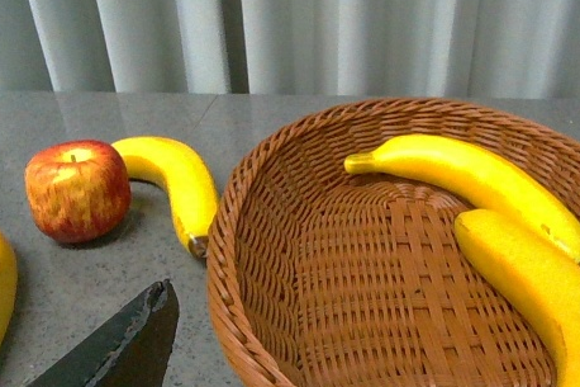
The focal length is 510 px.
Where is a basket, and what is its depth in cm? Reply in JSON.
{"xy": [356, 322], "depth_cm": 28.5}
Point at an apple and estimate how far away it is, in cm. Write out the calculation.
Location: (77, 183)
Edges: (66, 143), (90, 239)
Size in pixels = √((90 - 66)² + (239 - 143)²) = 99 px
True size ≈ 7.0 cm
Distance from the camera = focal length · true size / size in pixels = 510 · 7.0 / 99 = 36.1 cm
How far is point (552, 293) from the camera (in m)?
0.255
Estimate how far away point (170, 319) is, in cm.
9.9
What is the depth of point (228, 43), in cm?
62.5
